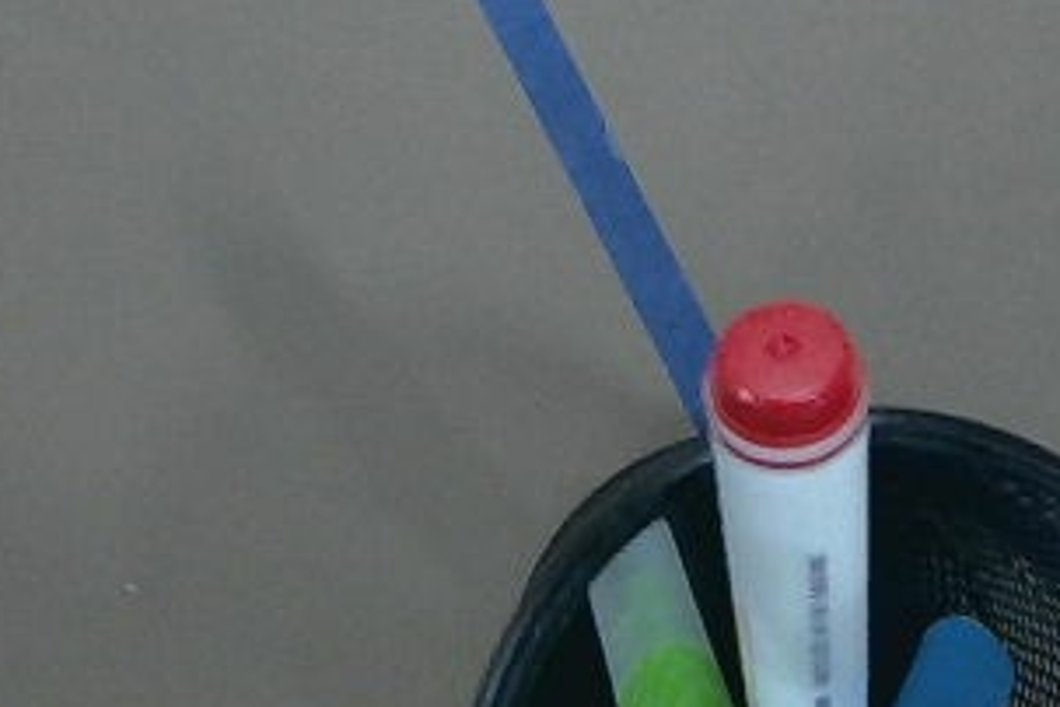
To be horizontally centred in the wrist-camera photo, does the red cap seen at [788, 369] need to move right or left?
Left.
Is the red cap seen at [788, 369] narrow enough for fingers limited to a 3.3 centimetres opening? True or false?
True.
